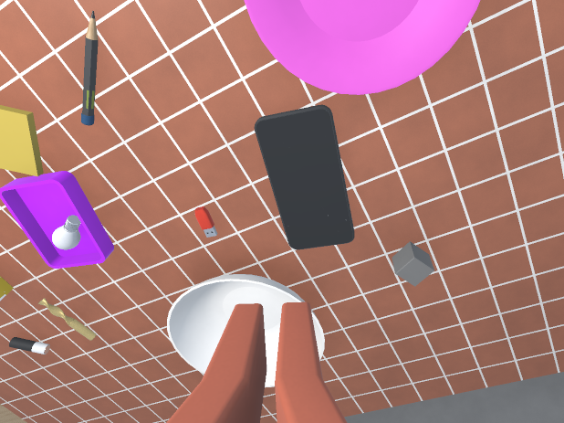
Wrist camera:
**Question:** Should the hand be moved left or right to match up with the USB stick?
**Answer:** Left.

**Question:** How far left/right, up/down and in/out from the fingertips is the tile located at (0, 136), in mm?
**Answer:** 290 mm left; 36 mm up; 280 mm forward.

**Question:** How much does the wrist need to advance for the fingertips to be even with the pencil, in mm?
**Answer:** 253 mm.

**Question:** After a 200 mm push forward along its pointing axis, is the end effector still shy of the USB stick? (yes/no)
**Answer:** Yes.

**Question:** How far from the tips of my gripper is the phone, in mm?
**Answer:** 266 mm.

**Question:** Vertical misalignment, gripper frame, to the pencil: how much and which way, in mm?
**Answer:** 94 mm up.

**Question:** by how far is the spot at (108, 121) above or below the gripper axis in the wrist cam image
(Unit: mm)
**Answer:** 50 mm up.

